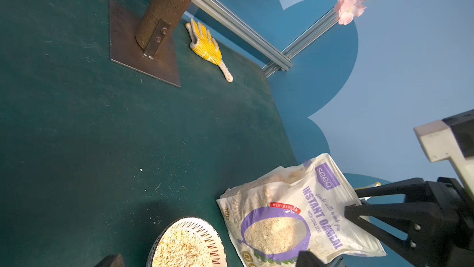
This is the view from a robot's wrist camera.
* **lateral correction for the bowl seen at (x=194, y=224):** left: 0.9 inches
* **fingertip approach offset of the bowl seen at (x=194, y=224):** 4.9 inches
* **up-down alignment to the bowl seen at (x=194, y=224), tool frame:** down: 4.5 inches
